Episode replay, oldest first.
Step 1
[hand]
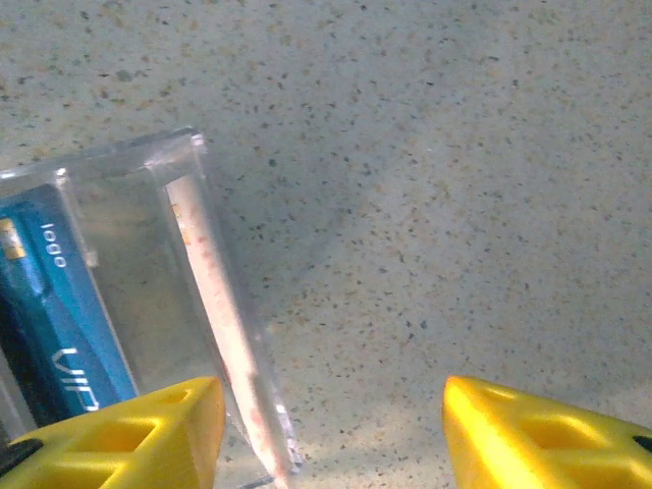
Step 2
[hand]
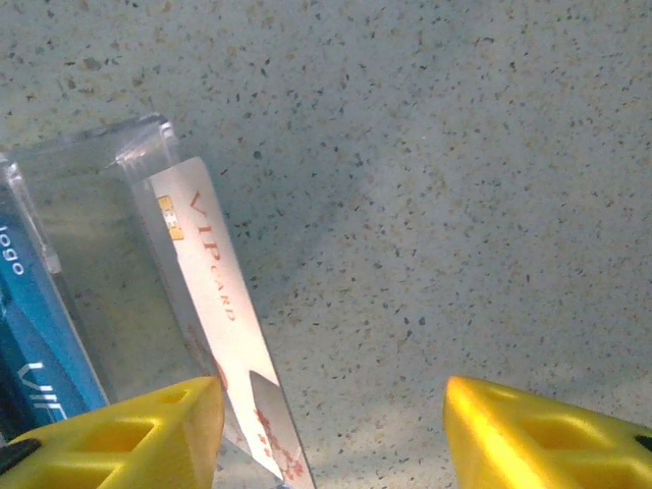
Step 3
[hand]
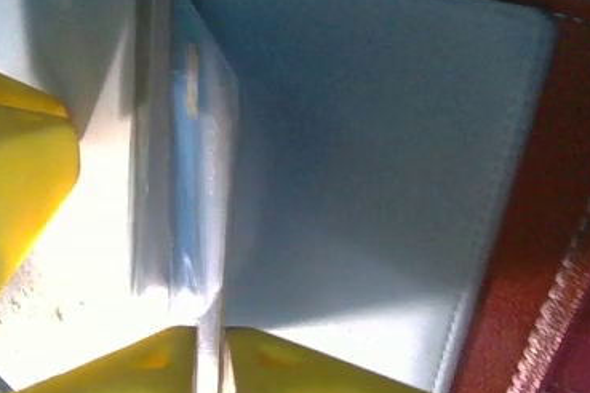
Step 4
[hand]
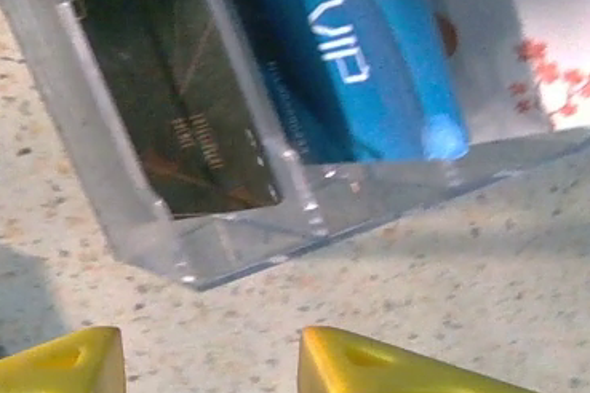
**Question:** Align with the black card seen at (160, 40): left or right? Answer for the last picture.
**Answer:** left

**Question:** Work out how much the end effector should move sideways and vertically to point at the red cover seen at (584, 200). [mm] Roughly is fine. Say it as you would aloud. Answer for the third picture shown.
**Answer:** fifty-one millimetres right and twenty-five millimetres up

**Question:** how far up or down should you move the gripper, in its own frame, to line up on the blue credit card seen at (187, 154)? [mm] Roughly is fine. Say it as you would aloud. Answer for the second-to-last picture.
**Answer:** ten millimetres up

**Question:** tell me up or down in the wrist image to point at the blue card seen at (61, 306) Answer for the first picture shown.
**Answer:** up

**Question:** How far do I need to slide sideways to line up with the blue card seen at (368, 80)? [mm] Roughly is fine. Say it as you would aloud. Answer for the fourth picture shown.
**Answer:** thirty-six millimetres right

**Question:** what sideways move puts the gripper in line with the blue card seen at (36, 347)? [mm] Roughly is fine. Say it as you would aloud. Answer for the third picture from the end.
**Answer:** seventy-four millimetres left

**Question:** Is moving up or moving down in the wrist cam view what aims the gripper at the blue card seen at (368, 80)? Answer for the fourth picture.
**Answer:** up

